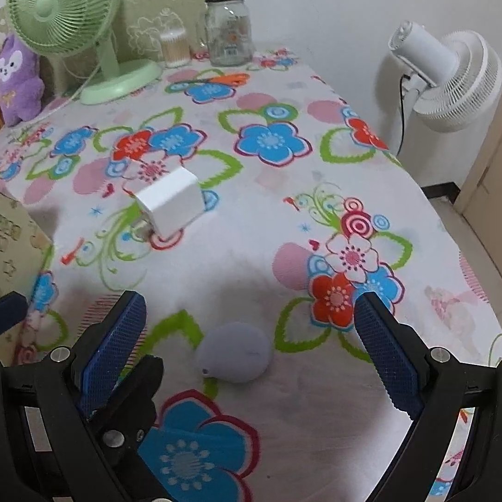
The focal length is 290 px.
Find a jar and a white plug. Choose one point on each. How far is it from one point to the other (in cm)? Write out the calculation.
Jar: at (227, 15), depth ~ 39.9 cm
White plug: at (170, 203), depth ~ 20.5 cm
Difference across the image ~ 33.6 cm
Depth difference = 39.9 - 20.5 = 19.4 cm
Total distance = sqrt(difference across the image**2 + depth difference**2) = sqrt(33.6**2 + 19.4**2) = 38.8 cm
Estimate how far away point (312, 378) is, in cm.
14.7
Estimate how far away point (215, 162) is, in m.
0.28
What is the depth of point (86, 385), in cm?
6.0
